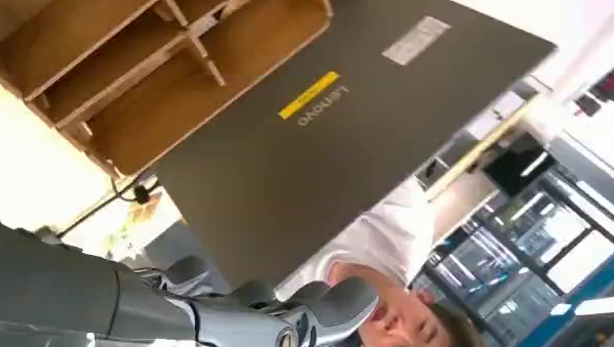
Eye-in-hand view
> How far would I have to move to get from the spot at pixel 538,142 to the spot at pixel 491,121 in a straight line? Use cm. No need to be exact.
54 centimetres
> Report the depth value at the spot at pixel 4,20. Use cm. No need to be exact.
26 centimetres
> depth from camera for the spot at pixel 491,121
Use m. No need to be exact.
2.75 metres
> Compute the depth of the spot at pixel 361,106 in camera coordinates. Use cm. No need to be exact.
44 centimetres
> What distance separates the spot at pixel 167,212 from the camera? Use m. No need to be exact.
0.68 metres
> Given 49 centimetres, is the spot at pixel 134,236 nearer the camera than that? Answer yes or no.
no
